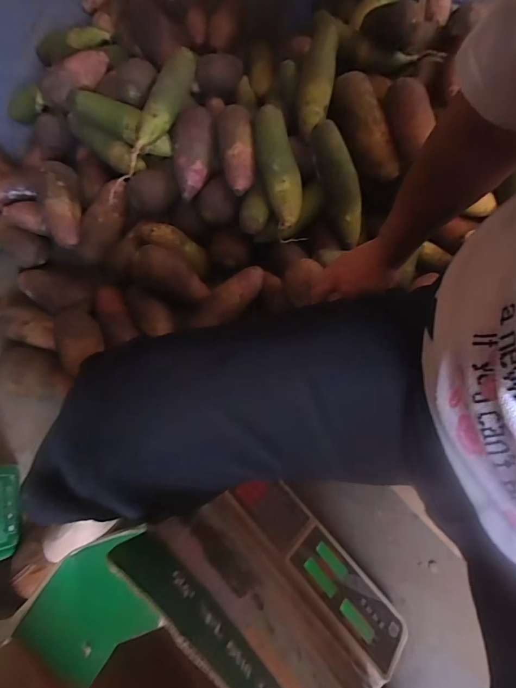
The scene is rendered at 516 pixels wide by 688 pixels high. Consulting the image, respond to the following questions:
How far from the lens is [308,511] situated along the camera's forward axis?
2.035 feet

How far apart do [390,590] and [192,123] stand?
0.835 metres

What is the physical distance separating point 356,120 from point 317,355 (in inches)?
20.90

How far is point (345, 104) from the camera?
26.32 inches

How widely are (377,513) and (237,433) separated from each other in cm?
46.4

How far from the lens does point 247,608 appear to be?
1.138 feet

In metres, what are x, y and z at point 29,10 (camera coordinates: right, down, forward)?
(-0.589, -0.859, 1.018)

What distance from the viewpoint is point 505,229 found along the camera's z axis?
0.291 meters

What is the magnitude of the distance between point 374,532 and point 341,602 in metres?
0.127

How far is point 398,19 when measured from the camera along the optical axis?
2.220 feet

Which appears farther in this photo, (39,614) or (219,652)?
(39,614)

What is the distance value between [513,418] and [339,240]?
548 mm

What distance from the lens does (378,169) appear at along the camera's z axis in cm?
69.5

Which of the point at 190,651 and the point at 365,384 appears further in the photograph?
the point at 365,384

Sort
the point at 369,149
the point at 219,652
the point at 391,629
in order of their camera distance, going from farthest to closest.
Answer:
1. the point at 369,149
2. the point at 391,629
3. the point at 219,652

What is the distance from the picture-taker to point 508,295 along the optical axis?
22.1 centimetres

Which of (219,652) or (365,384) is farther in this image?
(365,384)

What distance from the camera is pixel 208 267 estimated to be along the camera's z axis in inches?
29.32

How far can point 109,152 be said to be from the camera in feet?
2.456

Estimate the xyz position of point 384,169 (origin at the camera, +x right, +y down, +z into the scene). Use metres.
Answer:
(0.224, -0.308, 0.697)

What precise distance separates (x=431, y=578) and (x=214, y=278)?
0.629m

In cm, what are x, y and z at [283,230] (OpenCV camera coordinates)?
(4.3, -19.6, 67.9)

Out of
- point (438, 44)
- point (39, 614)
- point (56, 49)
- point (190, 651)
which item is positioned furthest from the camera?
point (56, 49)
